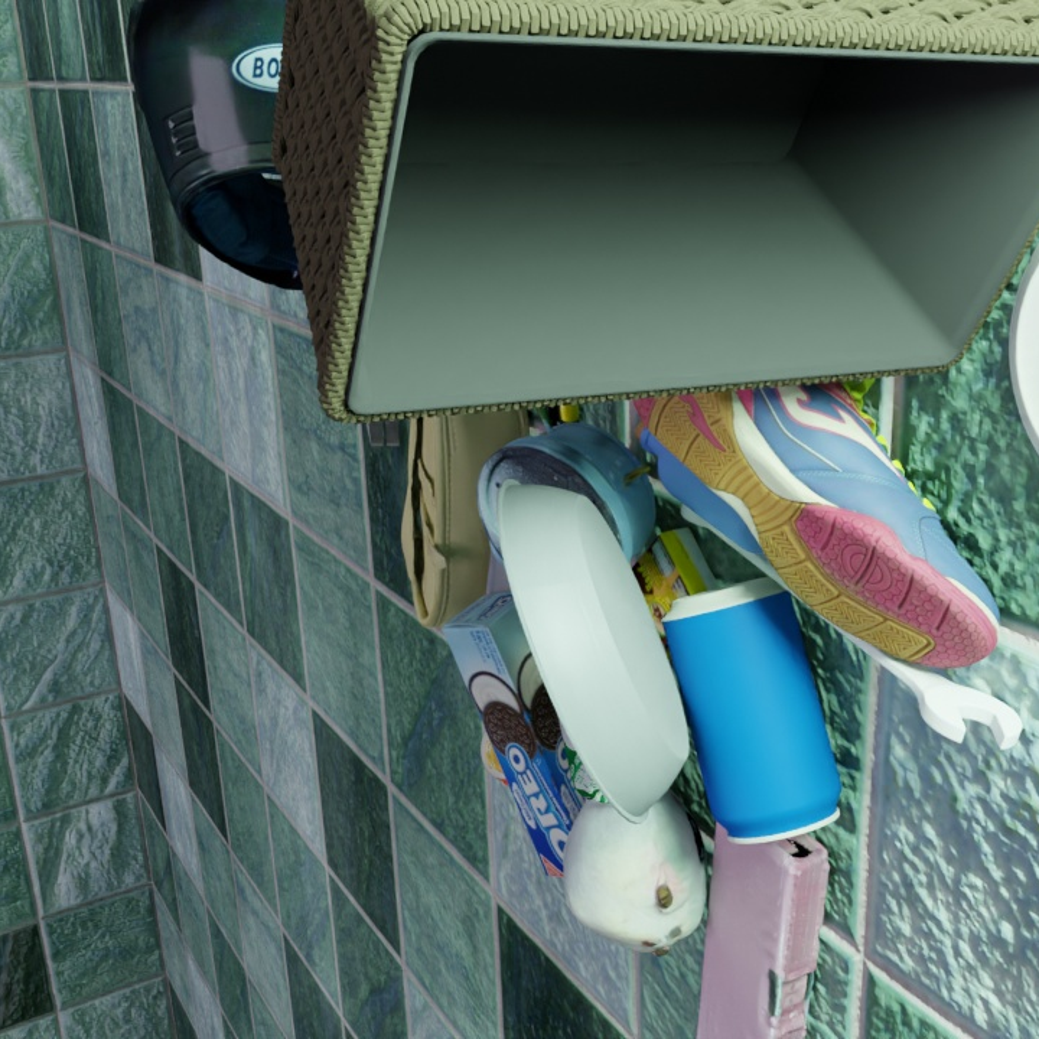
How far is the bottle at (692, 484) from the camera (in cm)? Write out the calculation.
Endpoints: (638, 444), (761, 549)
Physical size: about 9.9 cm
Size in the image = sqrt((761 - 638)^2 + (549 - 444)^2) = 162 px
Focal length: about 1320 px
Distance from the camera = focal length * physical size / size in the image = 1320 * 9.9 / 162 = 80.7 cm
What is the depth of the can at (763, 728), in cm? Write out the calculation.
Endpoints: (721, 588), (786, 838)
Physical size: about 15.5 cm
Size in the image = sqrt((786 - 721)^2 + (838 - 588)^2) = 258 px
Distance from the camera = focal length * physical size / size in the image = 1320 * 15.5 / 258 = 79.3 cm
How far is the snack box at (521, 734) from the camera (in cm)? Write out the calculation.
Endpoints: (454, 616), (561, 876)
Physical size: about 21.4 cm
Size in the image = sqrt((561 - 454)^2 + (876 - 616)^2) = 281 px
Distance from the camera = focal length * physical size / size in the image = 1320 * 21.4 / 281 = 100.5 cm
